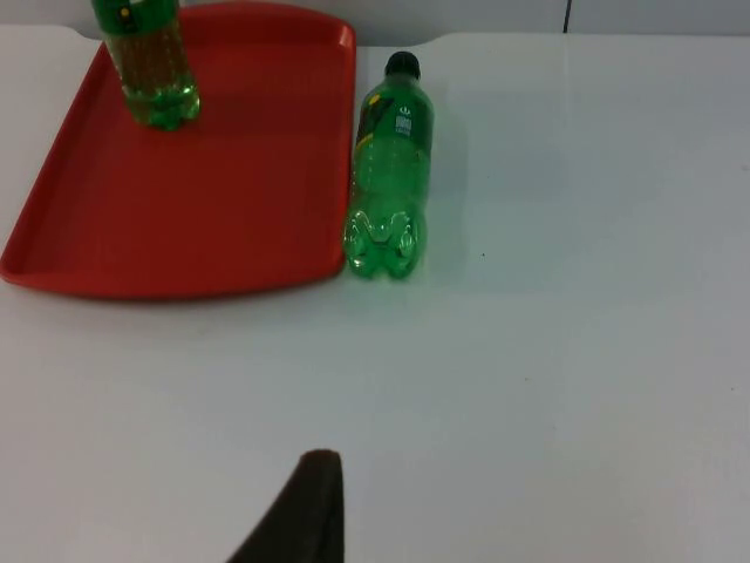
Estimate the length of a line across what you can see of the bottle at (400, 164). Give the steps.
Physical size ≈ 5.7 cm
Opposite edges: (353, 162), (429, 166)
Size in pixels = √((429 − 353)² + (166 − 162)²) = 76 px
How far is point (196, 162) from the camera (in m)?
0.61
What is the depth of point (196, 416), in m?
0.45
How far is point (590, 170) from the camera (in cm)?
58.1
